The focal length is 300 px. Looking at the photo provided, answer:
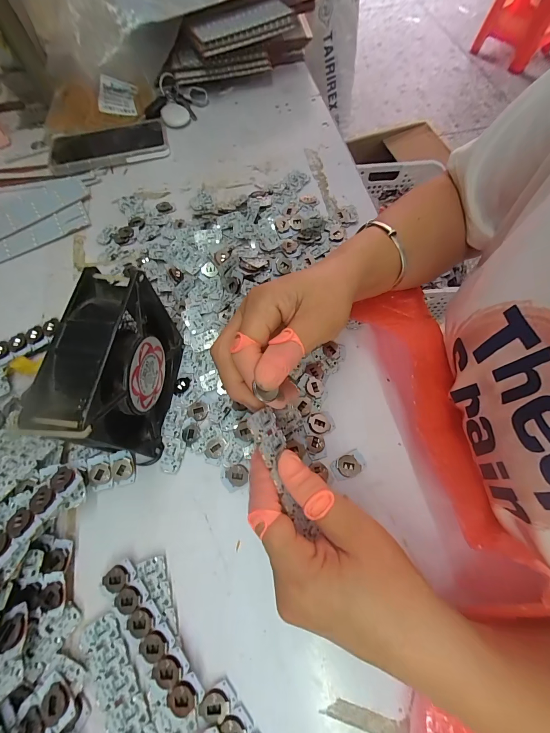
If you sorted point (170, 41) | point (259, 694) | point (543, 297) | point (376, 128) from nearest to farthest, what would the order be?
point (543, 297) < point (259, 694) < point (170, 41) < point (376, 128)

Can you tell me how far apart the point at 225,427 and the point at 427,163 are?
734 millimetres

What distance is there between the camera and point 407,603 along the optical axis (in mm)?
153

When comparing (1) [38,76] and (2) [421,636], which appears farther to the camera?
(1) [38,76]

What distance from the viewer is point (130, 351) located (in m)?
0.216

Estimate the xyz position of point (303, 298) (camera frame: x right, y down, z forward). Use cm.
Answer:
(1.9, -4.6, 20.6)

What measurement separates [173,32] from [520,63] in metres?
2.367

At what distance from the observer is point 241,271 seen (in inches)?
12.80

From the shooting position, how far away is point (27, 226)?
383mm

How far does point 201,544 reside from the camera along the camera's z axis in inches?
9.82

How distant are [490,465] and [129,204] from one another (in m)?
0.472

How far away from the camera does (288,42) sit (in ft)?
1.631

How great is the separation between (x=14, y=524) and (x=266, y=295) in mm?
249

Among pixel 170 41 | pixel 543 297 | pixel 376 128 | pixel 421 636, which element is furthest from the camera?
pixel 376 128

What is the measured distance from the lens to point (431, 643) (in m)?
0.147

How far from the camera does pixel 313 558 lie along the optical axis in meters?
0.165

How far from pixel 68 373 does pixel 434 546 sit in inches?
11.70

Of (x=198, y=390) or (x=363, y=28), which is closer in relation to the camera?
(x=198, y=390)

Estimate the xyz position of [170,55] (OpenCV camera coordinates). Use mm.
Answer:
(-158, -474, 460)

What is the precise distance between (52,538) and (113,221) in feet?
1.155

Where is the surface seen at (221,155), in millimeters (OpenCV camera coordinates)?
(-76, -296, 425)

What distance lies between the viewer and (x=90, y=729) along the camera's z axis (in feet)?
0.678

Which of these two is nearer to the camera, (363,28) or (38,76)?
(38,76)
